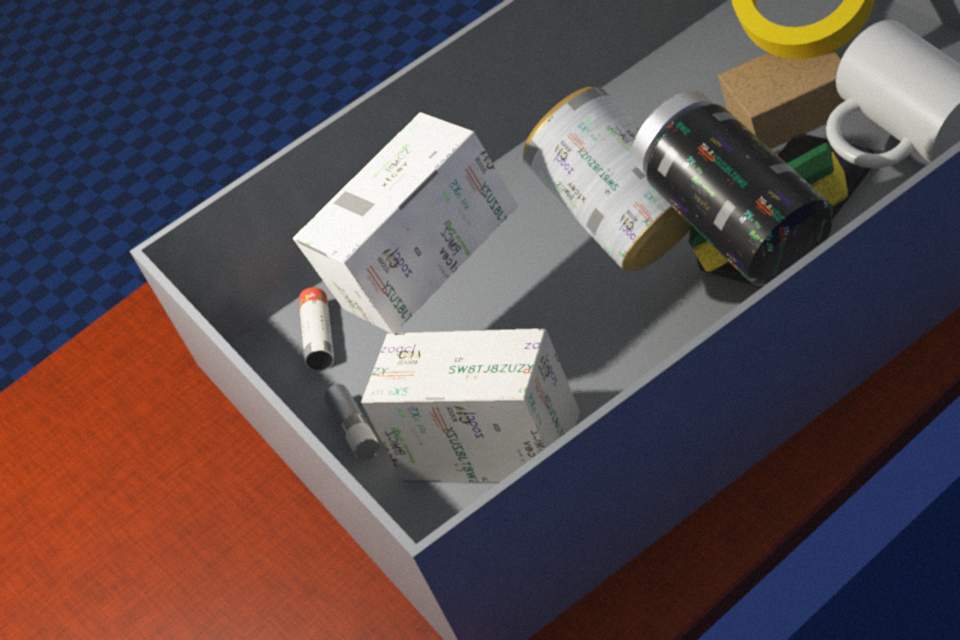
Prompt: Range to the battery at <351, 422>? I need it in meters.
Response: ~1.29m

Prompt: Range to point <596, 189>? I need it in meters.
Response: ~1.23m

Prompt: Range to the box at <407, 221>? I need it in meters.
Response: ~1.22m

